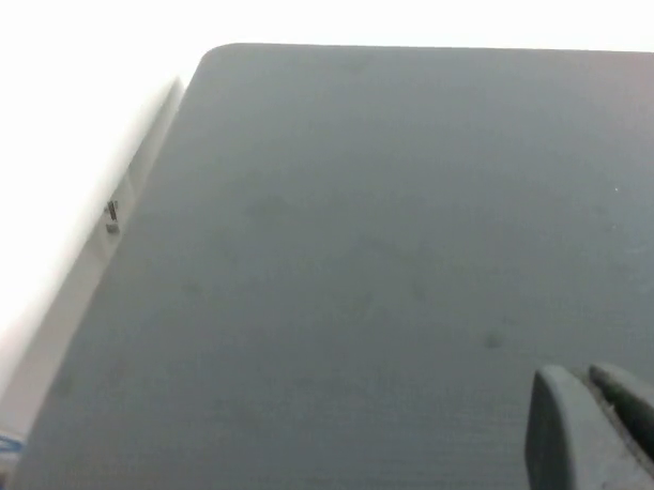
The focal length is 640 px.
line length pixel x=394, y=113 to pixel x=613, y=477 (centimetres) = 41.4
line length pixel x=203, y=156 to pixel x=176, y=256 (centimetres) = 9.7
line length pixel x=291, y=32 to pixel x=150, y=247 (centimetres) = 27.8
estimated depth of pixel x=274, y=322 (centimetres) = 32.5
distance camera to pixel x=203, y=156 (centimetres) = 43.5
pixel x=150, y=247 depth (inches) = 14.5
